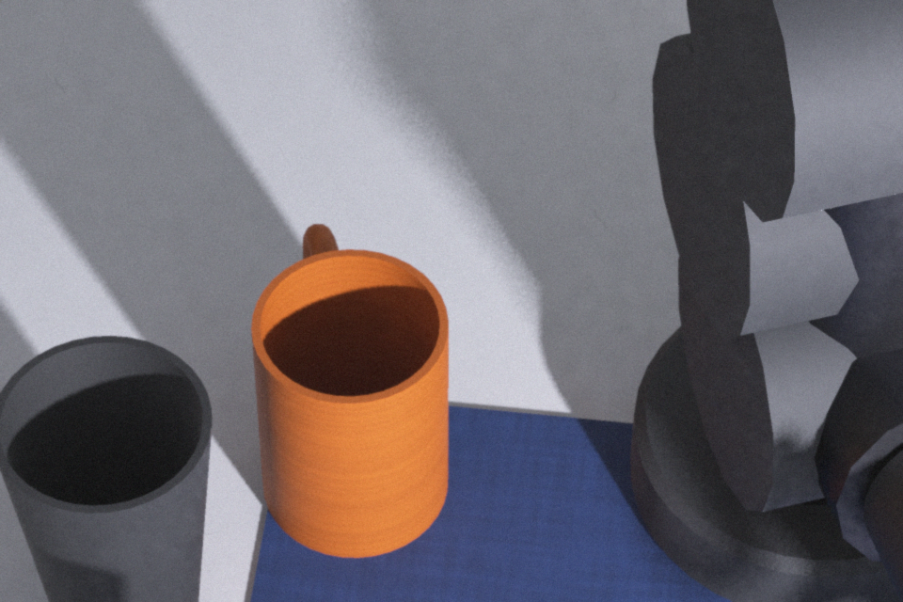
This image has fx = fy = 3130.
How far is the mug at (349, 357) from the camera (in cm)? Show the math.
Real size ≈ 11.1 cm
Endpoints: (349, 249), (349, 557)
Apparent size = 557 - 249 = 308 px
Depth = focal length · real size / apparent size = 3130 · 11.1 / 308 = 112.8 cm
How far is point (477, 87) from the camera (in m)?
1.249
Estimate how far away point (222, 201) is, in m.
1.211
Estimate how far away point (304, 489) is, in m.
1.080
